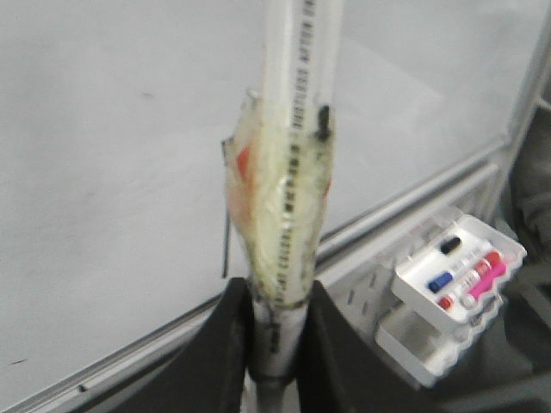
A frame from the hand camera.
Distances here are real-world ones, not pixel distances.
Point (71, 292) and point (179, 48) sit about 0.108 meters from each other.
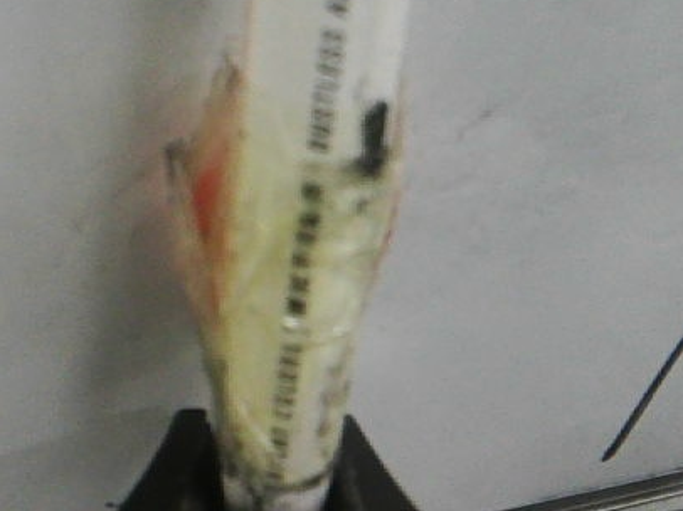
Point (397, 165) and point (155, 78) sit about 0.035 meters from each other.
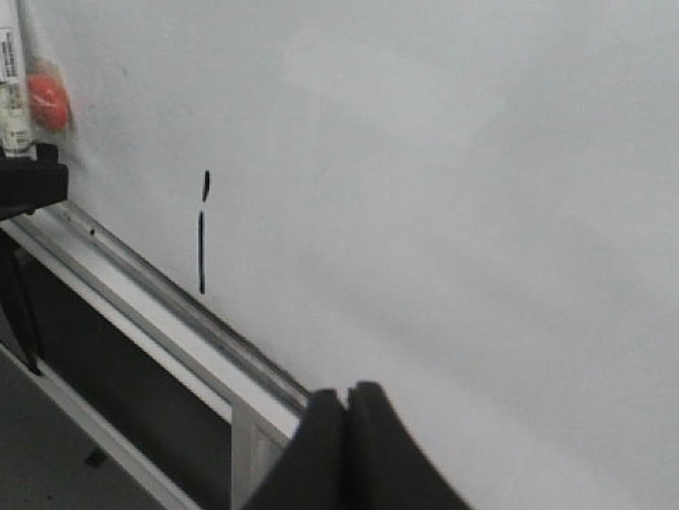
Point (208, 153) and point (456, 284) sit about 0.120 meters from each other.
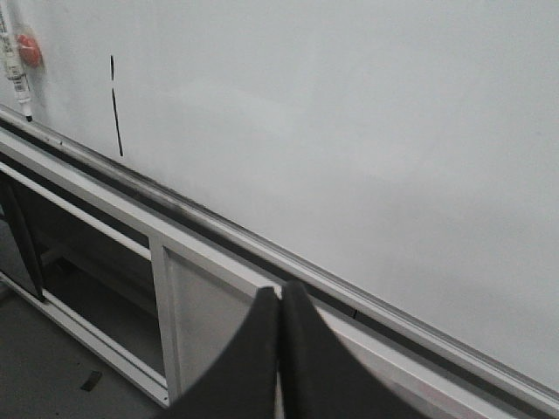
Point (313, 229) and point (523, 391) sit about 0.173 meters from each other.
